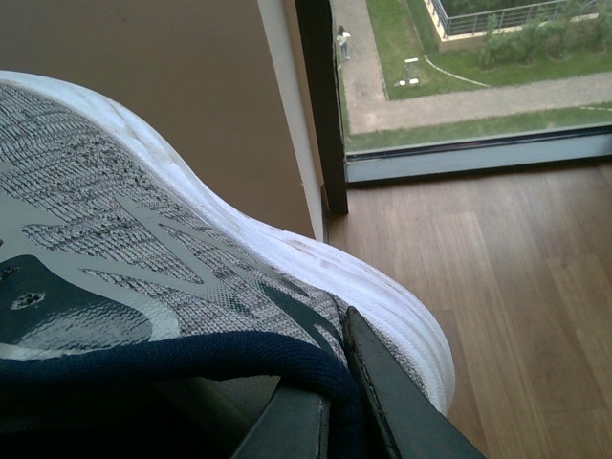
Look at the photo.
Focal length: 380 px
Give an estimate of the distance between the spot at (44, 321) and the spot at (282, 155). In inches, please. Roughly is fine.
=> 17
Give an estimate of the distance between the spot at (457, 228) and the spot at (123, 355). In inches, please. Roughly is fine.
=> 33
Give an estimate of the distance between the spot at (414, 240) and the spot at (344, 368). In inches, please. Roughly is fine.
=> 31
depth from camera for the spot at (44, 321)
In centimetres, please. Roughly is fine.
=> 7
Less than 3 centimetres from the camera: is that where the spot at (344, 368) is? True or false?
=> false
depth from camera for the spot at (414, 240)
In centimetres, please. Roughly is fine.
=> 82
